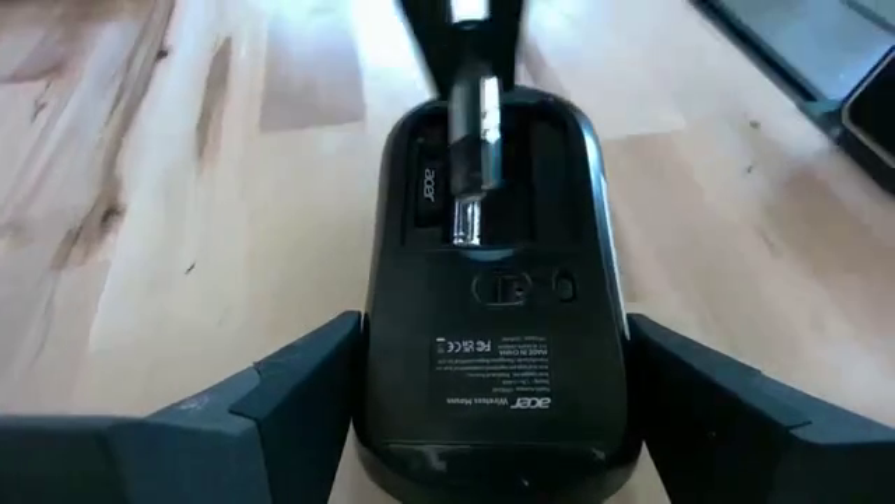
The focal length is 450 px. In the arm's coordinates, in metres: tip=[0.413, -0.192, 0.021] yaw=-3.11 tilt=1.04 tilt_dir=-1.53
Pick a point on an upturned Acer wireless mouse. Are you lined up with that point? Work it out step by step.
Upturned Acer wireless mouse: pixel (487, 336)
Spot straight below the gripper: (493, 335)
Gap right in the image ≈ -0.002 m
Gap up in the image ≈ -0.010 m
Image right, in the arm's axes = (cos(yaw), sin(yaw)) = (cos(-3.11), sin(-3.11)) = (-1.000, -0.032)
Image up, in the arm's axes = (-sin(yaw), cos(yaw)) = (0.032, -1.000)
Move = gap right × image right + gap up × image up = -0.002 × (-1.000, -0.032) + (-0.010) × (0.032, -1.000) = (0.002, 0.010) m
New position = tip + move = (0.413, -0.192) + (0.002, 0.010) = (0.415, -0.182) m
Length of the move = √(0.002² + 0.010²) = 0.010 m
Lined up (within 0.02 m)? 0.010 < 0.02, so yes
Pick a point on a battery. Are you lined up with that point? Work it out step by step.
Battery: pixel (473, 151)
Spot straight below the gripper: (493, 335)
Gap right in the image ≈ -0.004 m
Gap up in the image ≈ 0.030 m
Image right, in the arm's axes = (cos(yaw), sin(yaw)) = (cos(-3.11), sin(-3.11)) = (-1.000, -0.032)
Image up, in the arm's axes = (-sin(yaw), cos(yaw)) = (0.032, -1.000)
Move = gap right × image right + gap up × image up = -0.004 × (-1.000, -0.032) + 0.030 × (0.032, -1.000) = (0.005, -0.030) m
New position = tip + move = (0.413, -0.192) + (0.005, -0.030) = (0.418, -0.222) m
Length of the move = √(0.005² + (-0.030)²) = 0.030 m
Lined up (within 0.02 m)? 0.030 ≥ 0.02, so no
